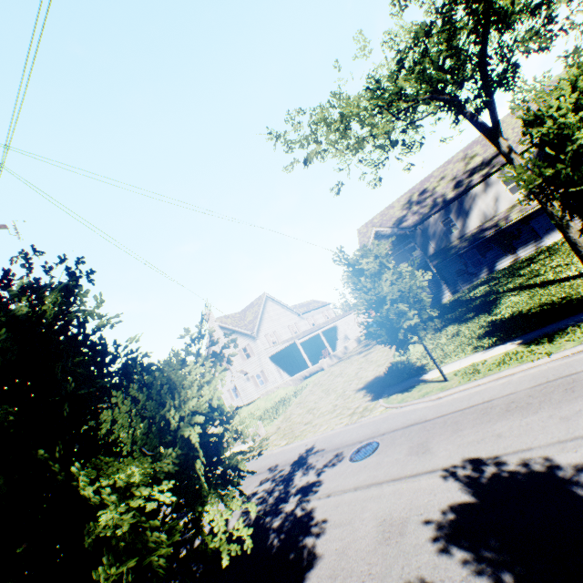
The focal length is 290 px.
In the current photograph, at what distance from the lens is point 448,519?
509 centimetres

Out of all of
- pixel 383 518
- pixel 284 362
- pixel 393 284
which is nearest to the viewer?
pixel 383 518

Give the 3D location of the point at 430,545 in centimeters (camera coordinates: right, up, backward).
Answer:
(229, -418, -480)

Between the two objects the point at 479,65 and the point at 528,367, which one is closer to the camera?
the point at 528,367

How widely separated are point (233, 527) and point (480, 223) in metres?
26.1

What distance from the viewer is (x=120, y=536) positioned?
2373mm

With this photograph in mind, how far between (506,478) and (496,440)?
4.33 feet

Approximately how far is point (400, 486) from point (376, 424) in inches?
175

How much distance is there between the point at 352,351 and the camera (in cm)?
3238

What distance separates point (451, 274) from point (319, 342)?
20.5 metres

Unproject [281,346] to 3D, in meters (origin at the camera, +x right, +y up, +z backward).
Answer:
(-1.06, -6.08, -32.16)

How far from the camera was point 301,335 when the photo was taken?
3447cm

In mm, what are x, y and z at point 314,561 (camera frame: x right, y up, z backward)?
(470, -5465, -5898)

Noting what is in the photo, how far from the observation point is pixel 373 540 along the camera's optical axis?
5586 millimetres

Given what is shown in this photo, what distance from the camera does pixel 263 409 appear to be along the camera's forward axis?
100ft

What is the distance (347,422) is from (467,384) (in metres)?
5.45

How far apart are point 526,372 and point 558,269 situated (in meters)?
10.5

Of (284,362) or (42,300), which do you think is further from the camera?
(284,362)

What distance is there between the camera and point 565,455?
5059mm

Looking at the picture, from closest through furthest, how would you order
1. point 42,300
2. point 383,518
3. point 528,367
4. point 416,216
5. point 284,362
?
point 42,300, point 383,518, point 528,367, point 416,216, point 284,362

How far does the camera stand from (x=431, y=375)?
499 inches

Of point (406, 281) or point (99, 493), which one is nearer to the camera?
point (99, 493)

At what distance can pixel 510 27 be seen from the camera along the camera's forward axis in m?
11.1
